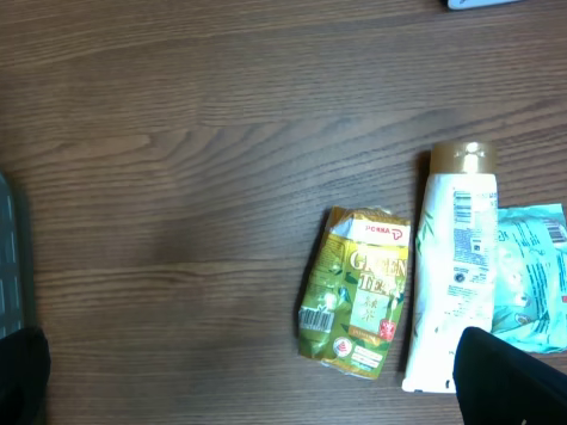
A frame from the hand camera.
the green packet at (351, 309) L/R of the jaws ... right
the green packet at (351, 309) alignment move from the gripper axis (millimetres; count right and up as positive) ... (85, -135)
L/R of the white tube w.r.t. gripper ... right
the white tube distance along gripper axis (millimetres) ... 189
